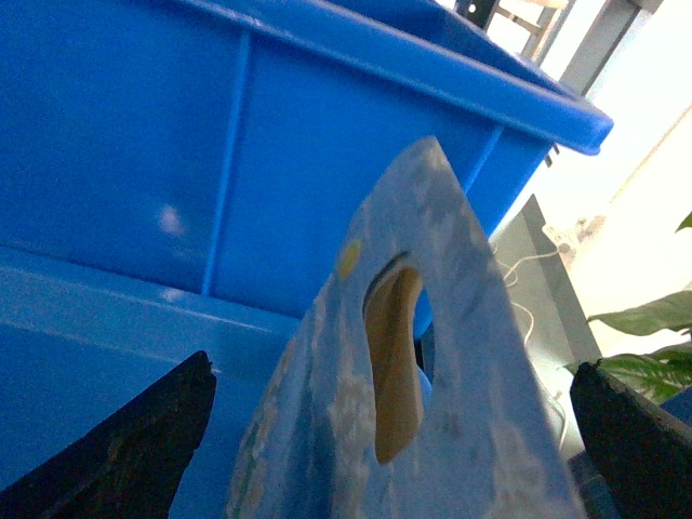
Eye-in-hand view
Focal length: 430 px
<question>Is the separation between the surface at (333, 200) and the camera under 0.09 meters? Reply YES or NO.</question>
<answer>NO</answer>
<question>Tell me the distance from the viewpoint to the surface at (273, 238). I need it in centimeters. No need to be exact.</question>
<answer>Its depth is about 21 centimeters.</answer>
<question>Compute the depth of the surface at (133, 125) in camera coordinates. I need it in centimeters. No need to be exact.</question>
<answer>Roughly 18 centimeters from the viewpoint.</answer>
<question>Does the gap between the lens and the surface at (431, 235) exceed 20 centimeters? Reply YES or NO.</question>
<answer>NO</answer>
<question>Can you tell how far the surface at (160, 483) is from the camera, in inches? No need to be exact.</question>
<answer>3 inches, roughly.</answer>
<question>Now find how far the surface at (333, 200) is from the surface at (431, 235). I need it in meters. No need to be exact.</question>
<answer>Just about 0.11 meters.</answer>
